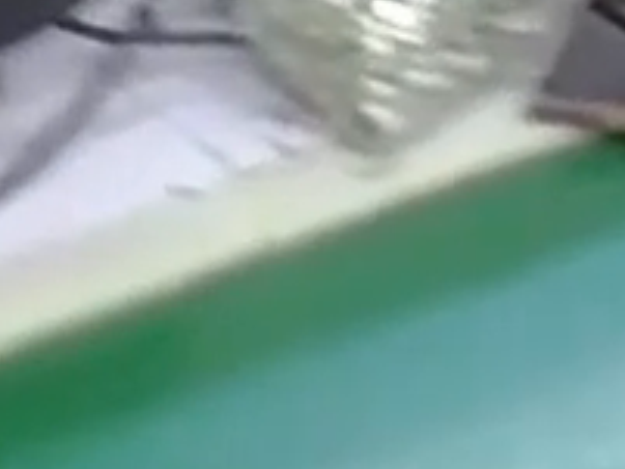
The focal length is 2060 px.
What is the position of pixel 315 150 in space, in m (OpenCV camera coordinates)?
(0.001, -0.034, 0.845)

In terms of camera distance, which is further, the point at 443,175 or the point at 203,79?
the point at 203,79

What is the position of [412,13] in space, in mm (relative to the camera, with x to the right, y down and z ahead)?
(41, -91, 847)

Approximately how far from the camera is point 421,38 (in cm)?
84.7

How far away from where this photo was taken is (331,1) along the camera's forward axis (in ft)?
2.774

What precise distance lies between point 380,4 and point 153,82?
5.21 inches

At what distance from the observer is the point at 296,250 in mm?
788

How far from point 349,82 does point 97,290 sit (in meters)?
0.147

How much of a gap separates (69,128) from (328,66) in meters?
0.116

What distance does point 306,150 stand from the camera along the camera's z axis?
846 mm

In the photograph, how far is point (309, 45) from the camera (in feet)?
2.781

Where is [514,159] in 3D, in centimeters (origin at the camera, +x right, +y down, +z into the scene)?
(8.0, -3.0, 82.0)

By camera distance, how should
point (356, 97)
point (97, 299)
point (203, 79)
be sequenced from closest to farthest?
point (97, 299), point (356, 97), point (203, 79)

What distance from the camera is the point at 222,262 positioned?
0.779 m

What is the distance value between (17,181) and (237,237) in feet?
0.347

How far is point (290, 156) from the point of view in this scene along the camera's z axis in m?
0.840

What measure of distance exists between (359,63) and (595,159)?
0.342 ft

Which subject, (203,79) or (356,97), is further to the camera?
(203,79)

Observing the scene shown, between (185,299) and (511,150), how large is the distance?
0.487ft

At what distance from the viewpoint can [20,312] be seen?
76.0 cm

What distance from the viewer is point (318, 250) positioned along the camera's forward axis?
792 mm

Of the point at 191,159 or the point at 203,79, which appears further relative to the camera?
the point at 203,79

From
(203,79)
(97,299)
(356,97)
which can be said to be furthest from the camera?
(203,79)
